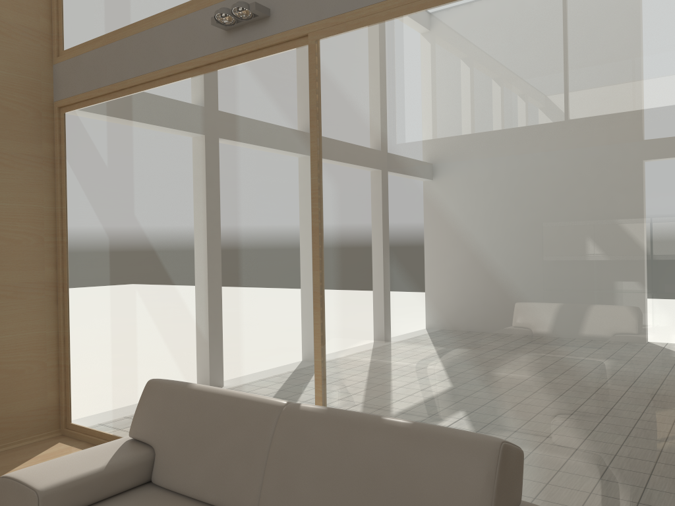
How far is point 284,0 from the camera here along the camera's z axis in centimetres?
332

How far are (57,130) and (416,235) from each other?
3.37 m

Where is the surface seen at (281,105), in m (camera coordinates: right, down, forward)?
(-0.32, -0.85, 3.37)

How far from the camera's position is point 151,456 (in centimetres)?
261

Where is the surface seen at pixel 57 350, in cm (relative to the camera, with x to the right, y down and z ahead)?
(-227, 79, 474)

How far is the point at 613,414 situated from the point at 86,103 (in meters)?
4.15

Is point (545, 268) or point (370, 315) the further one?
point (370, 315)

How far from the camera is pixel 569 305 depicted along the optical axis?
2443 millimetres

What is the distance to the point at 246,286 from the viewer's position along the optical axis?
3.55 meters

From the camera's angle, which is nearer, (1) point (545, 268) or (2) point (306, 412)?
(2) point (306, 412)

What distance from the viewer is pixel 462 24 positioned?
2700mm

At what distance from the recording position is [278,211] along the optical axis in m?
3.40

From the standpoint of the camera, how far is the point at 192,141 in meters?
3.82

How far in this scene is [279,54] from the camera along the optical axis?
3.38 metres

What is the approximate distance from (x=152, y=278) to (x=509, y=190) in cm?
258

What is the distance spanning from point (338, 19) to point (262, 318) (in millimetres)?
1734

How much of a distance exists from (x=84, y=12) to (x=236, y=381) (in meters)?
3.11

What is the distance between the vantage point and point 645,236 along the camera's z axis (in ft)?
7.47

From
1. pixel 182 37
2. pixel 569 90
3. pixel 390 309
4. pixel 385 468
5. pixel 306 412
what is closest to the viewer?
pixel 385 468

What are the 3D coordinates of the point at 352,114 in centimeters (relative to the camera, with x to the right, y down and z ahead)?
(8, -72, 306)

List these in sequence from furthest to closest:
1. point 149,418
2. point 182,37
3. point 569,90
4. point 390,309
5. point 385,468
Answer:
point 182,37 → point 390,309 → point 149,418 → point 569,90 → point 385,468

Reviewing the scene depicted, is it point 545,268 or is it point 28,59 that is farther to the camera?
point 28,59

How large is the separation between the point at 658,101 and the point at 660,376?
1059 mm
